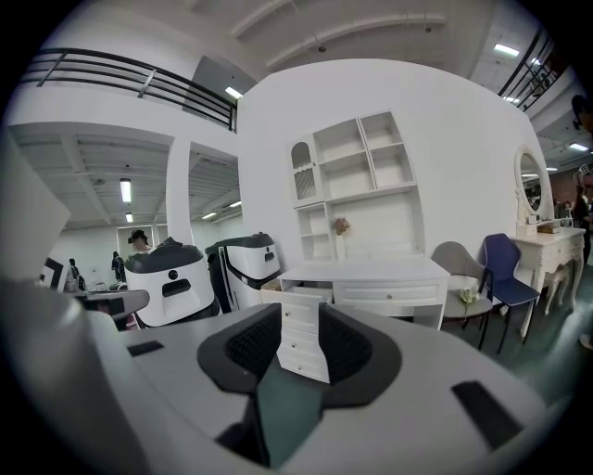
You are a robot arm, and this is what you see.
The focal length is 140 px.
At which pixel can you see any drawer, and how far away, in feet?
x=299, y=298, 2.1 ft
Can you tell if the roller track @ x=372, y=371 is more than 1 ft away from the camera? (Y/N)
Roller track not visible.
